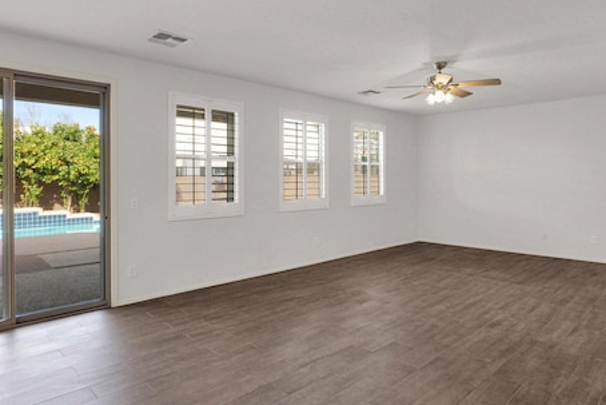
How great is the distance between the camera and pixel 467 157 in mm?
7843

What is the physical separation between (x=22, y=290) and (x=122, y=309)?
5.69 feet

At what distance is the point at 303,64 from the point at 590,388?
3.81 m

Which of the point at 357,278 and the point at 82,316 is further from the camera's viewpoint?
the point at 357,278

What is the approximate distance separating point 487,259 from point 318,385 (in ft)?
16.4

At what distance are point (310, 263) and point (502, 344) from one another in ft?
10.8

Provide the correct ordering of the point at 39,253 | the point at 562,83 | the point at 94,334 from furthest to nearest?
the point at 39,253
the point at 562,83
the point at 94,334

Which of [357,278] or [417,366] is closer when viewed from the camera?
[417,366]

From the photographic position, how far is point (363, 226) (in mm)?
7256

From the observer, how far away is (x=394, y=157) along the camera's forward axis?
7.88 metres

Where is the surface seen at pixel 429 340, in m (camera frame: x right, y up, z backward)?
(1.05, -1.14, -3.43)

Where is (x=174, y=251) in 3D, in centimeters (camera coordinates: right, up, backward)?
(-151, -57, -467)

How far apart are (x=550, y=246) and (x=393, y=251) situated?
8.55 feet

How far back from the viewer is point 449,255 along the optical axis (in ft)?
23.0

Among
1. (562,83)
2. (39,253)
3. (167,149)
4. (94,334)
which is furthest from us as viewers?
(39,253)

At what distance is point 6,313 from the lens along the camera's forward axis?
11.9 feet

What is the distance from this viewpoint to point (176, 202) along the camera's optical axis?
15.3 feet

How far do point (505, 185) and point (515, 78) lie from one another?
8.98 feet

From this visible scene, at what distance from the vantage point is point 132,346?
323 cm

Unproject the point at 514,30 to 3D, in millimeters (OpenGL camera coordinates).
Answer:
(1832, 1497, -3448)

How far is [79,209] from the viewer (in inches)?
308

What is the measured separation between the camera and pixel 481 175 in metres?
7.70
